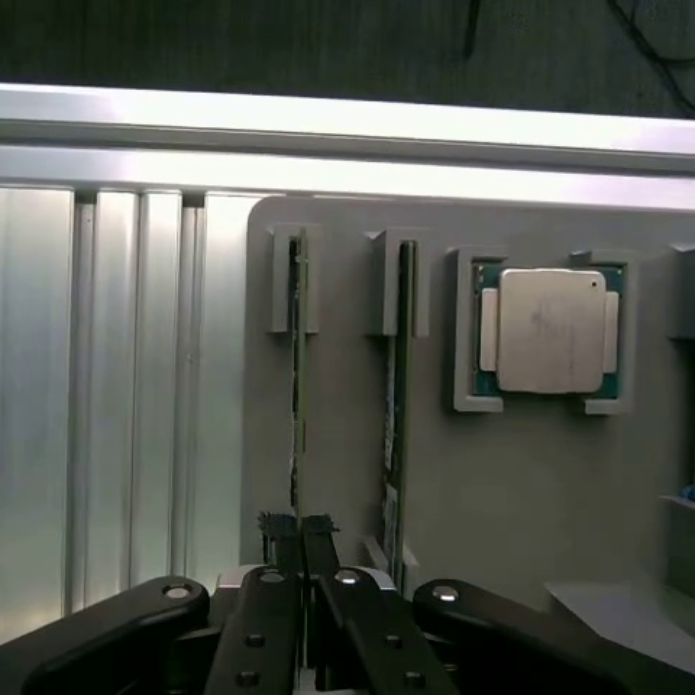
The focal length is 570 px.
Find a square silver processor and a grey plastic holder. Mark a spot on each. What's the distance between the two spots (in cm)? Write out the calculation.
Square silver processor: at (553, 307), depth ≈ 19.4 cm
Grey plastic holder: at (283, 232), depth ≈ 18.5 cm
Offset in the image plane ≈ 9.6 cm
Depth offset = 19.4 - 18.5 = 0.9 cm
Distance = √(offset in the image plane² + depth offset²) = √(9.6² + 0.9²) = 9.6 cm
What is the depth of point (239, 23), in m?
1.049
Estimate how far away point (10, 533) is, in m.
0.215
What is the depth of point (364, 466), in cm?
20.6
